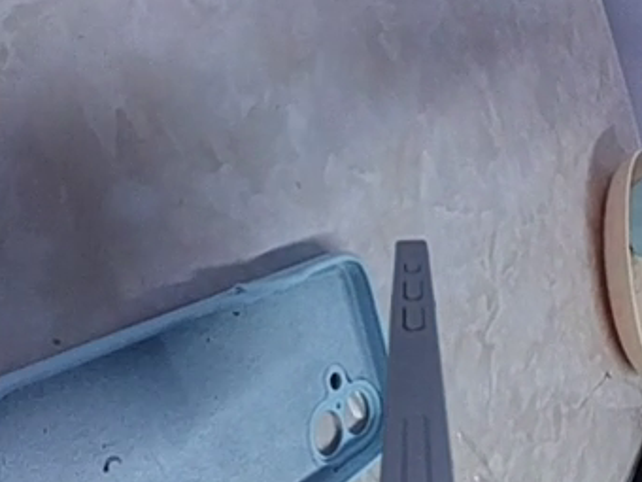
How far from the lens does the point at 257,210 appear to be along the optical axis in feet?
0.728

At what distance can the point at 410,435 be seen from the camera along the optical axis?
0.098 m

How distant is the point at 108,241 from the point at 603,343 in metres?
0.379

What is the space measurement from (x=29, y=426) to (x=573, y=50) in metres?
0.462

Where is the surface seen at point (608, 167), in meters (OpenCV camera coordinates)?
(0.231, -0.062, 0.503)

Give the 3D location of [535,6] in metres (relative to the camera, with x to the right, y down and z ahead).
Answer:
(0.147, -0.167, 0.434)

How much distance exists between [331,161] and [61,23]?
115 millimetres

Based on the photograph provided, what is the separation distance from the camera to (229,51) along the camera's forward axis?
0.721 ft

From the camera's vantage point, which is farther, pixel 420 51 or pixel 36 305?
pixel 420 51

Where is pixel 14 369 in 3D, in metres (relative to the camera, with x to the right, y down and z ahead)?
(-0.077, 0.031, 0.153)

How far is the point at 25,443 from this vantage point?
0.151m

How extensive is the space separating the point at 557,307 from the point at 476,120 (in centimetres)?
13.2

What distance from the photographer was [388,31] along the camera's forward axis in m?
0.292

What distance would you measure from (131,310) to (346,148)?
0.115m

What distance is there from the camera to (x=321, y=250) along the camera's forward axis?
9.55 inches

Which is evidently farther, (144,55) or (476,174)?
(476,174)

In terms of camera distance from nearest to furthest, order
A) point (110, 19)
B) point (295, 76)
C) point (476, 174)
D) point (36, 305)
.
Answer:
point (36, 305)
point (110, 19)
point (295, 76)
point (476, 174)

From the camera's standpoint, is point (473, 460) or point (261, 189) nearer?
point (261, 189)

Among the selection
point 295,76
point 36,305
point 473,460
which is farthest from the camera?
point 473,460

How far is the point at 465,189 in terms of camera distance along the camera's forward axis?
324mm

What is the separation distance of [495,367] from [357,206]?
125 mm

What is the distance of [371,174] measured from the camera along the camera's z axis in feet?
0.881

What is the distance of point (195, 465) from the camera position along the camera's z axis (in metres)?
0.188
